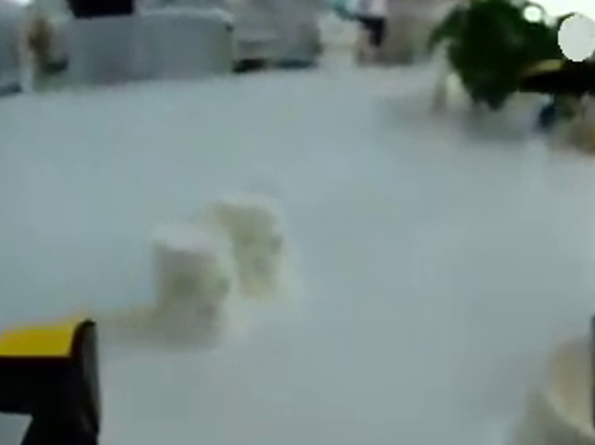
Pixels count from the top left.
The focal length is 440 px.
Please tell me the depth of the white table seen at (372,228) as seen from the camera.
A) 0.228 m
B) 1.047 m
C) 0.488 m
C)
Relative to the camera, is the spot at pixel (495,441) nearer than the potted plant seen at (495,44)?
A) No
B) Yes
B)
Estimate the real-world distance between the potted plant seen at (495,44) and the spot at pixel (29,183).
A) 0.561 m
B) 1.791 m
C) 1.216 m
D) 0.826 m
D)
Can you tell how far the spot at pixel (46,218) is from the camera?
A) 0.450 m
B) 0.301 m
A)
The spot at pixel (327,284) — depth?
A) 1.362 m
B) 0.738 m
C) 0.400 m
C)
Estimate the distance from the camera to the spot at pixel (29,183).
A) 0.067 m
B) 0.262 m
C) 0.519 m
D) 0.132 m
C)
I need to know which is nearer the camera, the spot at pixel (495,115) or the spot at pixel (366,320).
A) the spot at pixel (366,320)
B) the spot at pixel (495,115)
A)
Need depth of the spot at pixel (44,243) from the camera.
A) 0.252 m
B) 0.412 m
B)
